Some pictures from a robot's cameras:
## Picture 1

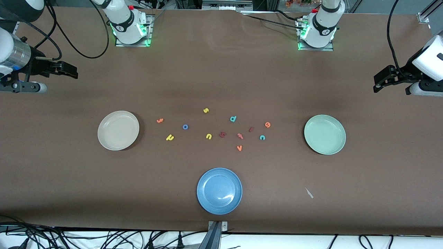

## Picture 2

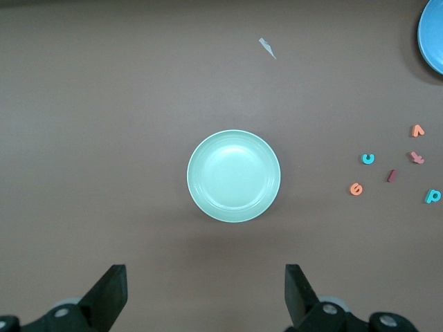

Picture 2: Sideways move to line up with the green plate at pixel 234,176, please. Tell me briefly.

1.3 inches to the right, approximately.

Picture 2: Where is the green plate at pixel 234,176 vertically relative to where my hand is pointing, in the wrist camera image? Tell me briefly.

About 0.4 inches up.

